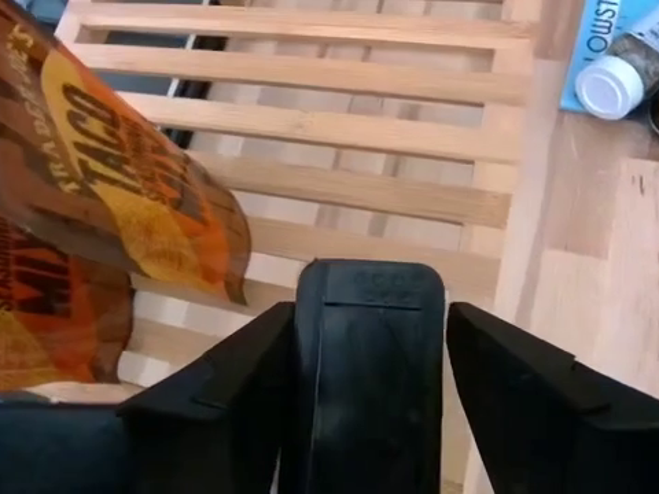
When listing objects in order starting from the image's left edge, does the white-capped jar come before or after the gripper?
Answer: after
In the camera image, if the gripper moves a little to the left, is it moving toward or away from the white-capped jar?
Answer: away from
